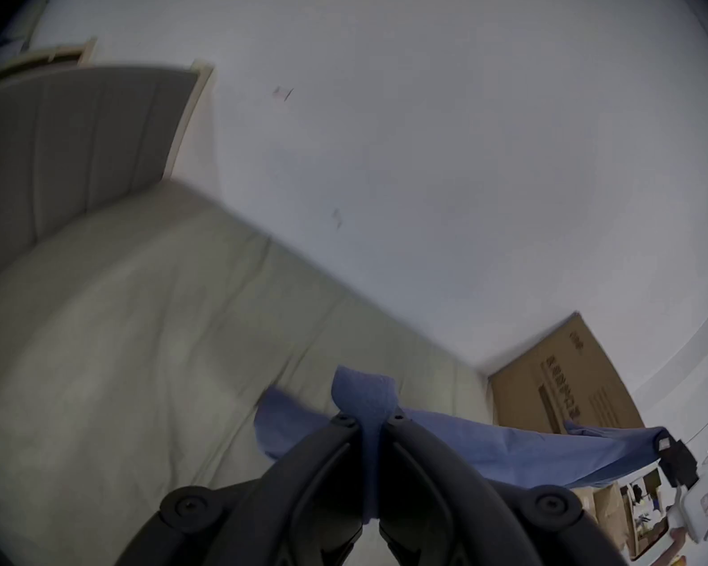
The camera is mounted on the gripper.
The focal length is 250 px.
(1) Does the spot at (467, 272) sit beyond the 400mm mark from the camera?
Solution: yes
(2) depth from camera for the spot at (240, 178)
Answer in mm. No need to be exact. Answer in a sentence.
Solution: Its depth is about 700mm.
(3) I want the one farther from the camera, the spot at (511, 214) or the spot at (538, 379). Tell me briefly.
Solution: Probably the spot at (538, 379).
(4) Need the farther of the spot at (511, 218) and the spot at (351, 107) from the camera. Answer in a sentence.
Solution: I'd go with the spot at (511, 218).
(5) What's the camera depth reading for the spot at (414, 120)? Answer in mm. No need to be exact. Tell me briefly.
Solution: Close to 556mm.
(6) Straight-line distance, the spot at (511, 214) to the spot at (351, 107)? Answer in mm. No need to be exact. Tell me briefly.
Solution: Close to 539mm.
